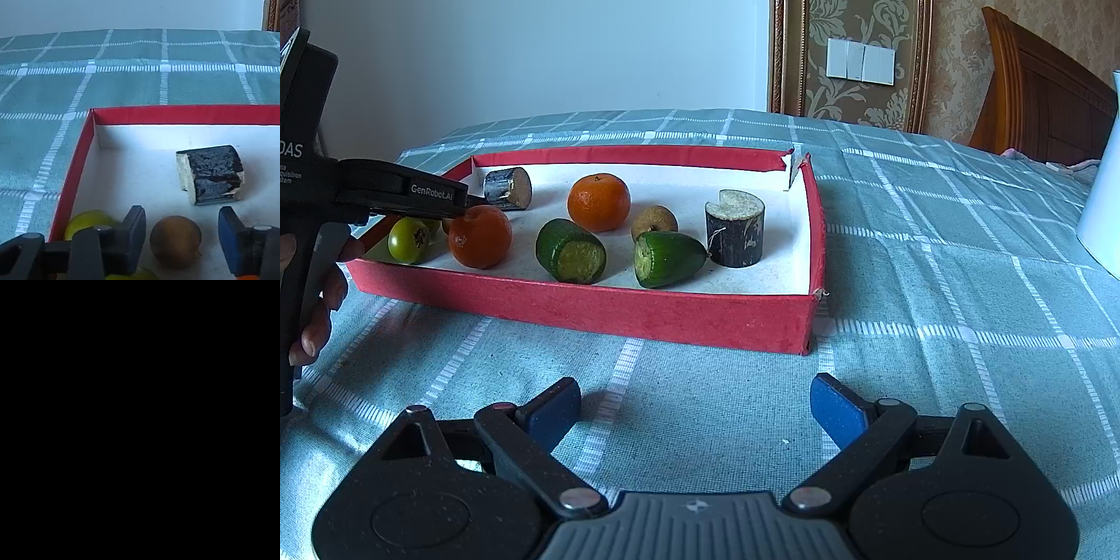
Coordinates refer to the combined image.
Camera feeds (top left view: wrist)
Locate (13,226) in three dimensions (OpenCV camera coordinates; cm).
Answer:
(-8.3, 5.5, 19.2)

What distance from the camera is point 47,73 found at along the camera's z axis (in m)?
0.388

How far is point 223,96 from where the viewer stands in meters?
0.322

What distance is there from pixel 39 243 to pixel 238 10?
2.655 ft

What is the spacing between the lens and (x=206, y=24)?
76.9cm

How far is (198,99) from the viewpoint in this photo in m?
0.318

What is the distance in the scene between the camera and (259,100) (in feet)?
1.037

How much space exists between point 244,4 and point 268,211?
705mm

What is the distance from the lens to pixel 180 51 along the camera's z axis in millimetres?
431

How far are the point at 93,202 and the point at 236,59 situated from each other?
0.296 metres

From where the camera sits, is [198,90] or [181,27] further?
[181,27]

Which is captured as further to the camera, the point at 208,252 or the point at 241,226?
the point at 208,252

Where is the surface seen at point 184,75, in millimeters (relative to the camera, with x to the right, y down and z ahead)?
(50, -74, 366)

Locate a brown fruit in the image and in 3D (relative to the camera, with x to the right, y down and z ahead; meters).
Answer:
(175,241), at (0.017, 0.050, 0.154)

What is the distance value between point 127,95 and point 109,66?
0.079 metres

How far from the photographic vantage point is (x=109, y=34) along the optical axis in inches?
19.90

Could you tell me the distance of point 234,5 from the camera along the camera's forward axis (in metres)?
0.752

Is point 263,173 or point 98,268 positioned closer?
point 98,268
